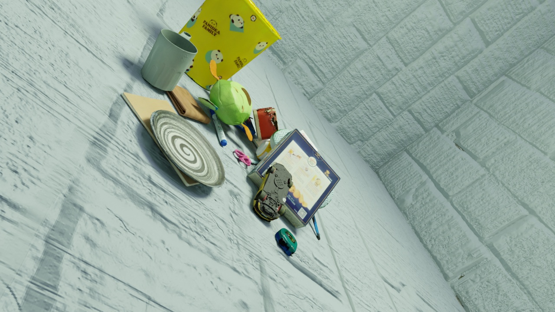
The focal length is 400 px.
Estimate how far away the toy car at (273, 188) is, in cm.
88.7
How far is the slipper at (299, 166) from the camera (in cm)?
107.4
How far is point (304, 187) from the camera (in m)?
0.96
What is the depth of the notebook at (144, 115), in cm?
75.9
